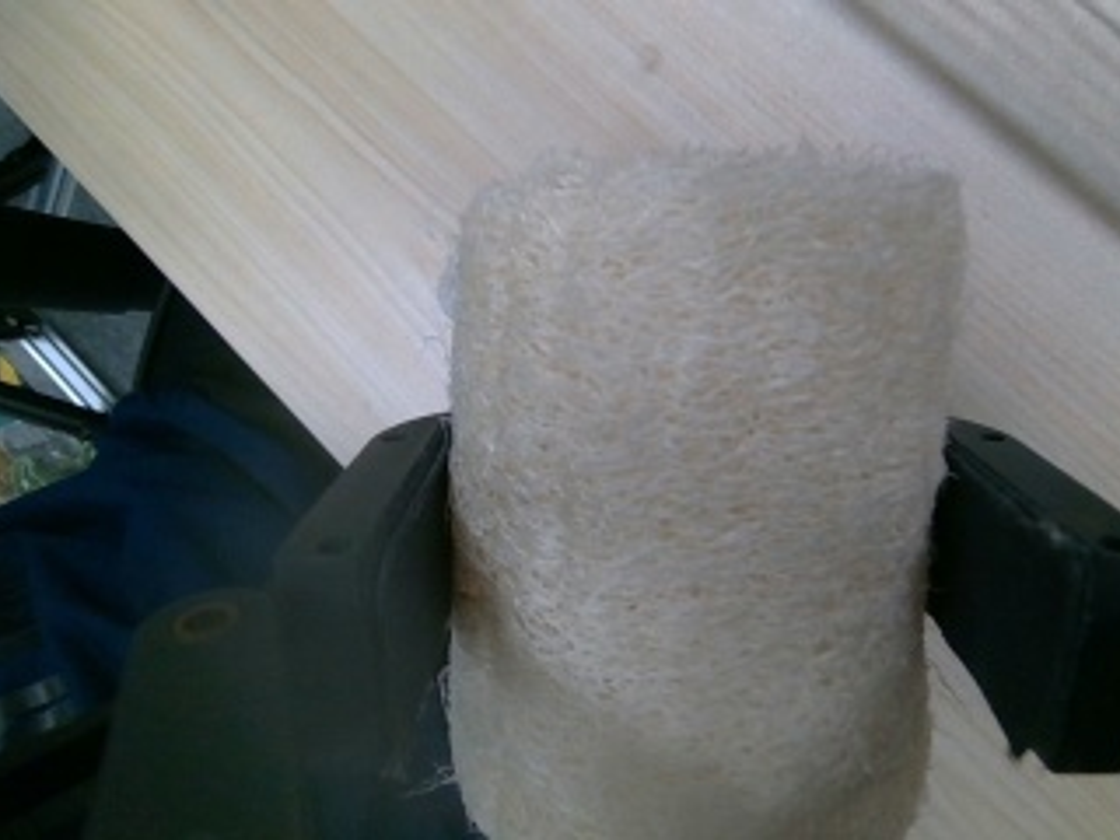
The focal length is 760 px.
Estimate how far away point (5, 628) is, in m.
0.325
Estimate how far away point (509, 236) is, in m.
0.073
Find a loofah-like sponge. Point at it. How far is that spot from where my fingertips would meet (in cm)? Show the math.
Where the fingertips would meet: pixel (675, 463), depth ≈ 11.2 cm
Loofah-like sponge: pixel (705, 306), depth ≈ 6.9 cm
Forward = object depth − fingertip depth = 6.9 − 11.2 = -4.3 cm
Right of the fingertips ≈ -0.1 cm
Down from the fingertips ≈ -1.7 cm
Total distance = √(forward² + right² + down²) = √((-4.3)² + (-0.1)² + (-1.7)²) = 4.6 cm
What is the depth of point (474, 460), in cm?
8.1
